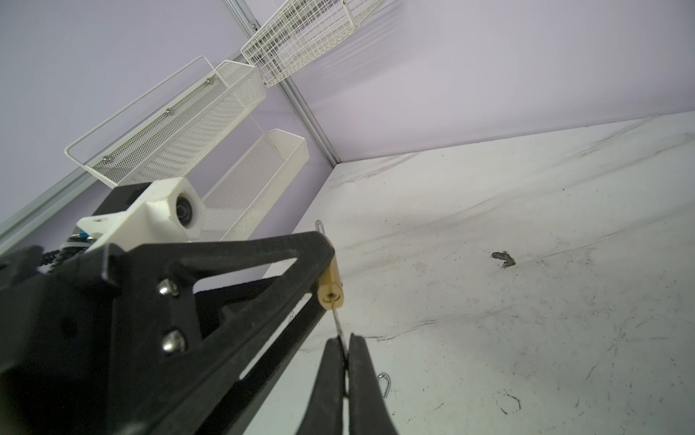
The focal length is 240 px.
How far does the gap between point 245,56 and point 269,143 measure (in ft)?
0.68

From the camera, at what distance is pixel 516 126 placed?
1.653 feet

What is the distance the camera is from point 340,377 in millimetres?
73

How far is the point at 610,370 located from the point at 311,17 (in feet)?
2.28

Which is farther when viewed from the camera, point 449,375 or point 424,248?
point 424,248

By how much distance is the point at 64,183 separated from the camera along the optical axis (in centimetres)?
40.9

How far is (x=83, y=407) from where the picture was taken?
6.9cm

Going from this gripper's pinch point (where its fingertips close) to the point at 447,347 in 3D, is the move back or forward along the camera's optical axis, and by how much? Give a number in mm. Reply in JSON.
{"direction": "forward", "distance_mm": 227}

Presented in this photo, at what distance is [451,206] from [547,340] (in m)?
0.24

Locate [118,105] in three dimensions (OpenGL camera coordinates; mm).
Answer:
(-426, 187, -462)

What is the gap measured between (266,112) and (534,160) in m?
0.64

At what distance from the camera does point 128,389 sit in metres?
0.07

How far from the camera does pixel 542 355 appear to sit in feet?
0.89

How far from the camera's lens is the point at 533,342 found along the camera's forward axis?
280 mm

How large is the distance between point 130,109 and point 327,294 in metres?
0.58

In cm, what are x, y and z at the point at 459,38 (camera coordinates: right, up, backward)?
(21.4, 29.5, -44.7)

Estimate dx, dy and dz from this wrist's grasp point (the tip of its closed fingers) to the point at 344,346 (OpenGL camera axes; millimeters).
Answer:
(1, 5, 7)

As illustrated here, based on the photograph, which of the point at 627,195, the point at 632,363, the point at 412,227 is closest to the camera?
the point at 632,363

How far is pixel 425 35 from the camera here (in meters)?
0.47

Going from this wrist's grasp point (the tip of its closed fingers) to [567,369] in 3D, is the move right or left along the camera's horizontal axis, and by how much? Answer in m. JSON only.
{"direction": "right", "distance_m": 0.234}

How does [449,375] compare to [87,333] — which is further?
[449,375]

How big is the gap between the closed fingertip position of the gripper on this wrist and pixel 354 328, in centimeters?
34.4

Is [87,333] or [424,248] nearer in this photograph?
[87,333]

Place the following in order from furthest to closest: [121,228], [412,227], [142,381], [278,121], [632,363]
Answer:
[278,121] → [412,227] → [632,363] → [121,228] → [142,381]

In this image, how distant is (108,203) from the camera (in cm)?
13.4

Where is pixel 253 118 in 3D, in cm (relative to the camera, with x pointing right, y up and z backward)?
(-23.9, 23.0, -65.3)

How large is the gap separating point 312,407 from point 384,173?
2.048ft
